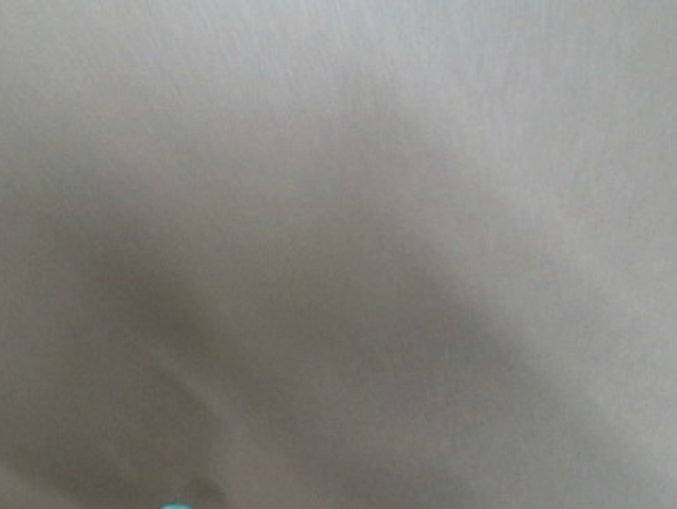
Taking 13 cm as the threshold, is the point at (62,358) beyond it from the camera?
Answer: yes
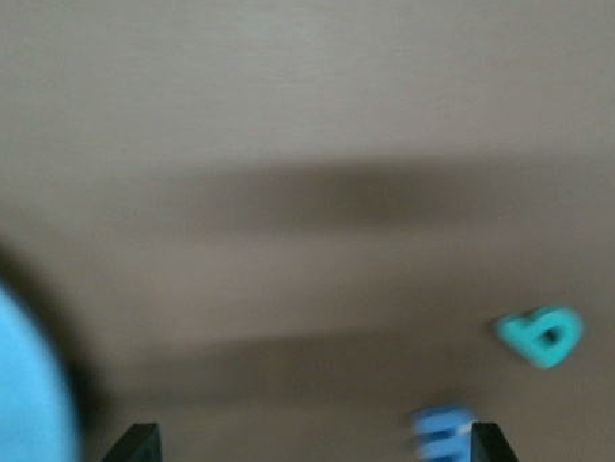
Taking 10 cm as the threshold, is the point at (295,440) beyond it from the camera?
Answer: yes
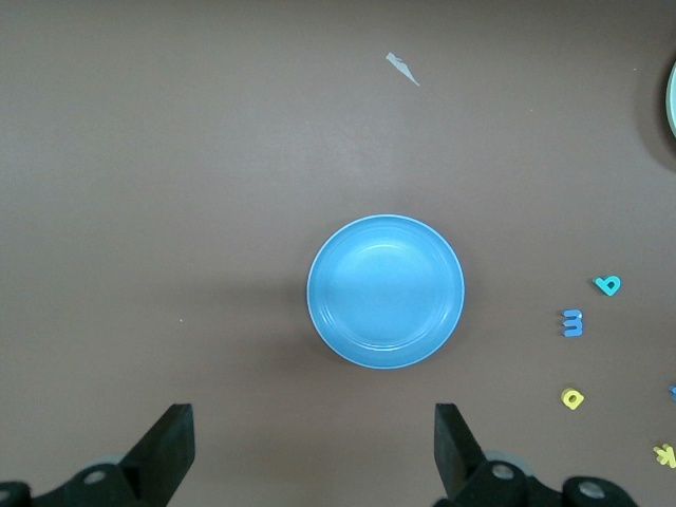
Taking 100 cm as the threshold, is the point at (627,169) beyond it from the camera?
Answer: no
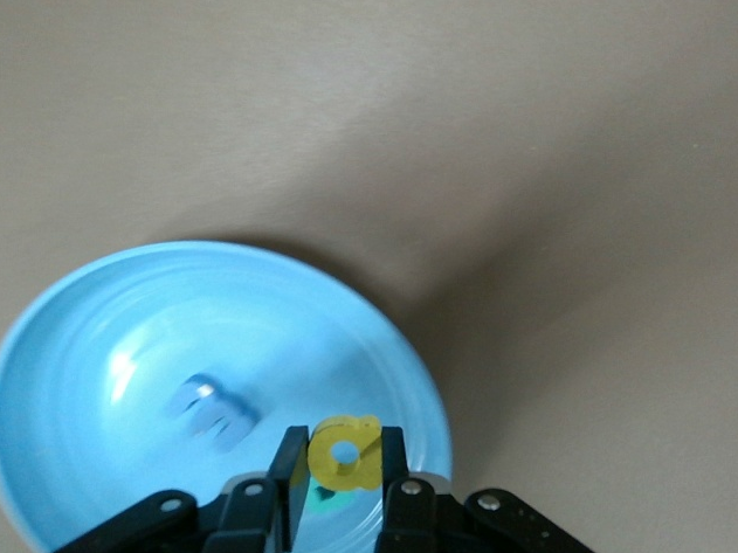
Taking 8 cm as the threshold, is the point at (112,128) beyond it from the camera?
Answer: yes
